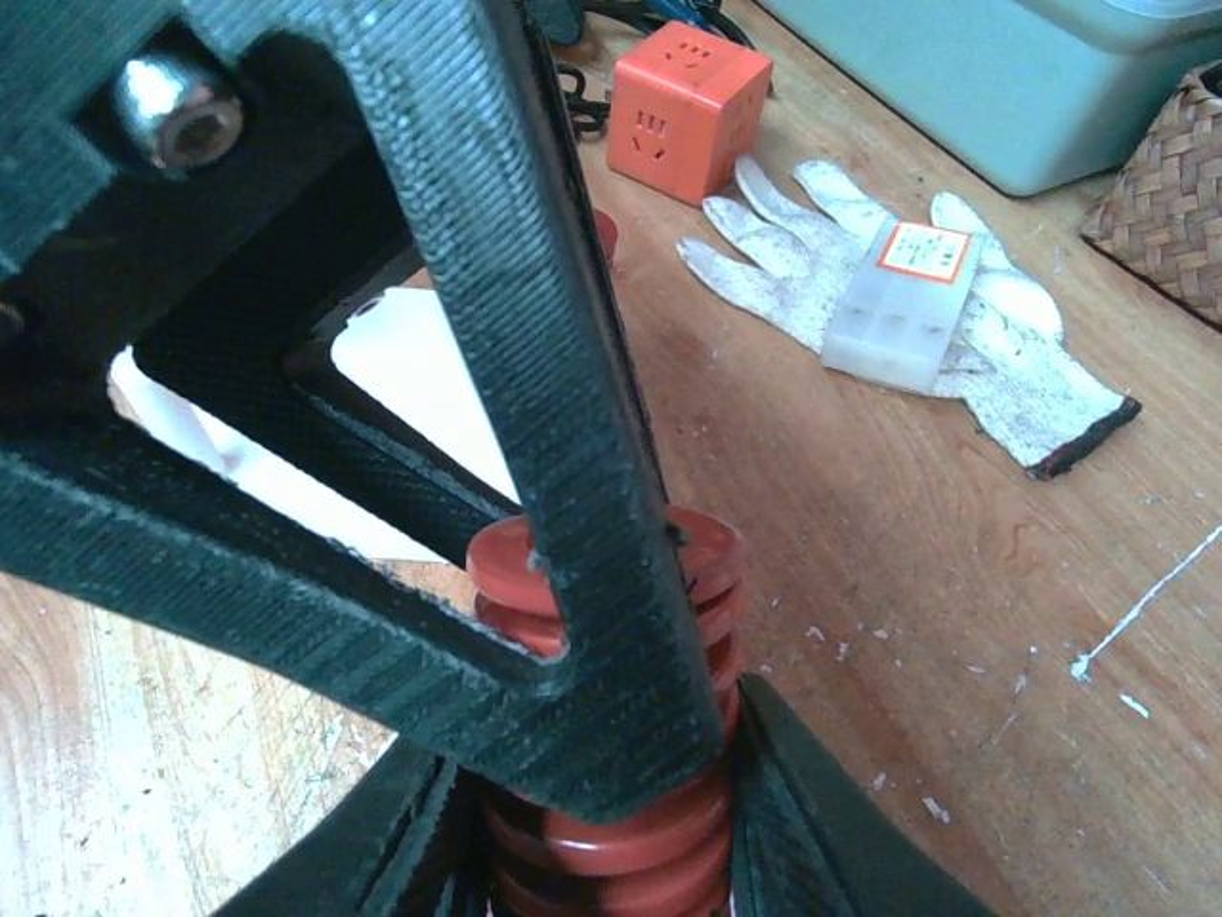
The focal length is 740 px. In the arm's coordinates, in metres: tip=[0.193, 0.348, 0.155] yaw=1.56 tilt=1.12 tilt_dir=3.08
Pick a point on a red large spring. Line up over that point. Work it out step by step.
Red large spring: pixel (659, 864)
Going straight down, the gripper lands at: (611, 710)
Error right in the picture ~ 0.004 m
Error up in the picture ~ -0.019 m
Picture right, in the arm's axes = (cos(yaw), sin(yaw)) = (cos(1.56), sin(1.56)) = (0.011, 1.000)
Picture up, in the arm's axes = (-sin(yaw), cos(yaw)) = (-1.000, 0.011)
Move = error right * picture right + error up * picture up = 0.004 * (0.011, 1.000) + (-0.019) * (-1.000, 0.011) = (0.019, 0.004) m
Target = tip + move = (0.193, 0.348) + (0.019, 0.004) = (0.212, 0.352) m
Length of the move = sqrt(0.019**2 + 0.004**2) = 0.019 m
Lined up to begin with (within 0.02 m)? 0.019 < 0.02, so yes
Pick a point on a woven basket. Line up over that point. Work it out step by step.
Woven basket: pixel (1156, 224)
Going straight down, the gripper lands at: (611, 710)
Error right in the picture ~ 0.273 m
Error up in the picture ~ 0.276 m
Picture right, in the arm's axes = (cos(yaw), sin(yaw)) = (cos(1.56), sin(1.56)) = (0.011, 1.000)
Picture up, in the arm's axes = (-sin(yaw), cos(yaw)) = (-1.000, 0.011)
Move = error right * picture right + error up * picture up = 0.273 * (0.011, 1.000) + 0.276 * (-1.000, 0.011) = (-0.273, 0.276) m
Target = tip + move = (0.193, 0.348) + (-0.273, 0.276) = (-0.080, 0.624) m
Length of the move = sqrt((-0.273)**2 + 0.276**2) = 0.388 m
Lined up to begin with (within 0.02 m)? 0.388 >= 0.02, so no
